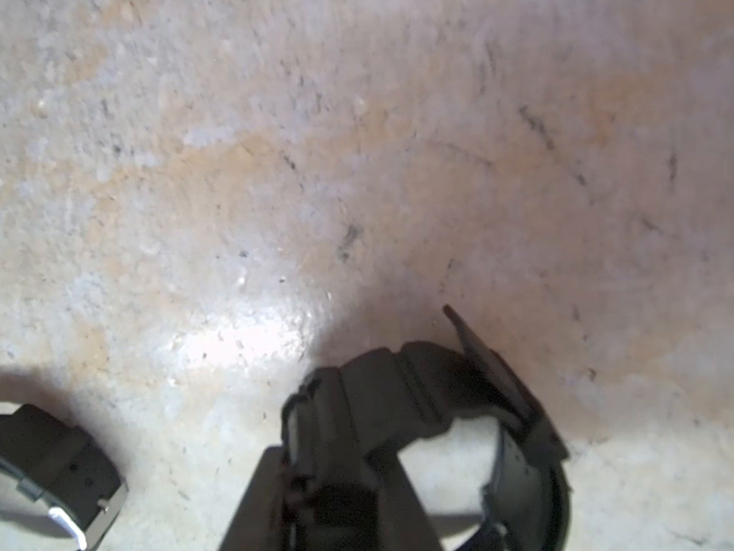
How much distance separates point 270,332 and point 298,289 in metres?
0.015

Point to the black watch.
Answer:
[524,456]

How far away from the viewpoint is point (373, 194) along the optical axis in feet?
0.345

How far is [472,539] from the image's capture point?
126mm

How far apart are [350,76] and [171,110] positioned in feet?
0.154

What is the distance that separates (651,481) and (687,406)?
0.023 m

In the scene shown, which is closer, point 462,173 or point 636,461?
point 462,173

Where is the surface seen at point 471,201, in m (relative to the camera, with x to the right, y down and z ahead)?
(0.025, -0.017, 0.105)

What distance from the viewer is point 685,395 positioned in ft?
0.385

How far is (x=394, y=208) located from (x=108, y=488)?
0.401 feet

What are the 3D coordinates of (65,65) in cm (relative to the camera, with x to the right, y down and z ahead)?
(-8.0, -5.2, 9.9)

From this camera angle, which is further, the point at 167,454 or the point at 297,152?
the point at 167,454

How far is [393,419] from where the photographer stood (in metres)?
0.088

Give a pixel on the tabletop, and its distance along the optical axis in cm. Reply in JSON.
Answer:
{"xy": [304, 134], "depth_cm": 10.1}

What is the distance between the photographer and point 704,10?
9.0 centimetres

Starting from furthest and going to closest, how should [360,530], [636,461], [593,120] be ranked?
[636,461] > [593,120] > [360,530]

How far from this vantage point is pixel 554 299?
11.1cm

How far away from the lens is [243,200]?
0.107 meters

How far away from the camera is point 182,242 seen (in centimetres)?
11.2
